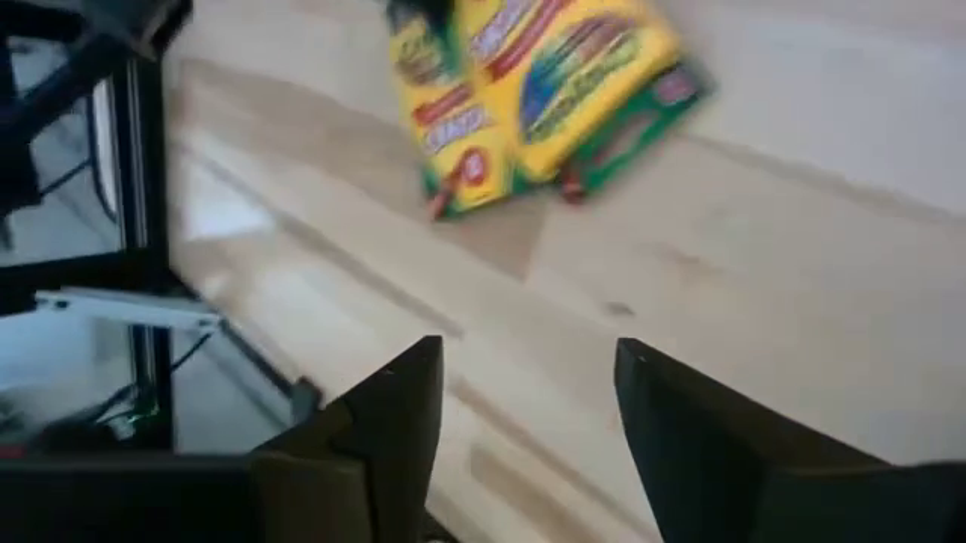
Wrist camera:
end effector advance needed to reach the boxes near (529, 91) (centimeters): 12.1
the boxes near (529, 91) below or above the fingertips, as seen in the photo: above
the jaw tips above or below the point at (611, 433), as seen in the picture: above
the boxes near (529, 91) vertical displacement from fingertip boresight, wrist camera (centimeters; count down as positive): -5.5
